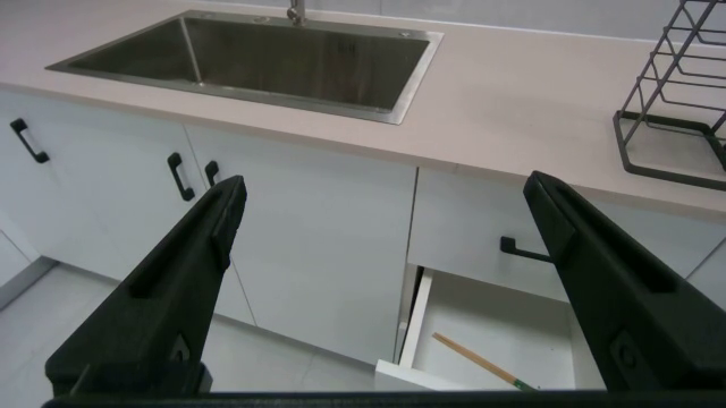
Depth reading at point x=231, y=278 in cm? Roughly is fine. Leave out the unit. 85
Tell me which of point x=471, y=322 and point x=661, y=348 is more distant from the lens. point x=471, y=322
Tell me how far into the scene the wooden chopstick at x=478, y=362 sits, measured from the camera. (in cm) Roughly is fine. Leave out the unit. 69
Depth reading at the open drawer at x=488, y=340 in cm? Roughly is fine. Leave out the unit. 72
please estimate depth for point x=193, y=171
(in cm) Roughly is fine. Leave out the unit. 65
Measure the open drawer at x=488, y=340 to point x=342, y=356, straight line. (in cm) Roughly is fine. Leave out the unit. 44
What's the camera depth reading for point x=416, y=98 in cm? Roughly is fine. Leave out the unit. 60
